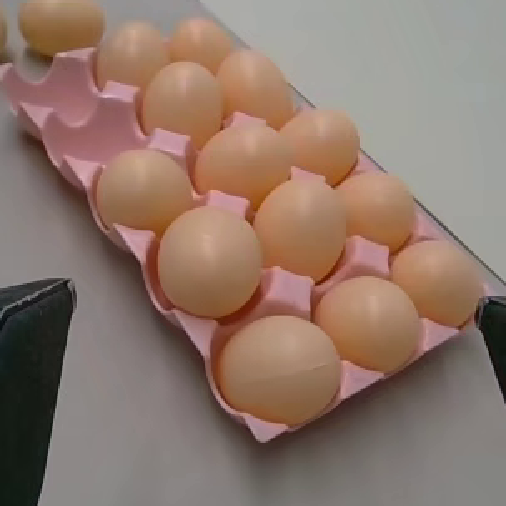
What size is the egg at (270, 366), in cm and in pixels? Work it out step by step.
Physical span ~ 4.3 cm
Edge pixels: (219, 355), (340, 381)
Apparent span = sqrt((340 - 219)**2 + (381 - 355)**2) = 124 px
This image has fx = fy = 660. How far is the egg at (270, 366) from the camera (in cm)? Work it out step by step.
Depth = focal length * physical span / apparent span = 660 * 4.3 / 124 = 22.9 cm
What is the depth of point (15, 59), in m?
0.381
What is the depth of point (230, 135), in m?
0.294
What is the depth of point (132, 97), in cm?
32.3
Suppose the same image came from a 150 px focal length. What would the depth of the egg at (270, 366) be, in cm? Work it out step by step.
Depth = focal length * physical span / apparent span = 150 * 4.3 / 124 = 5.2 cm
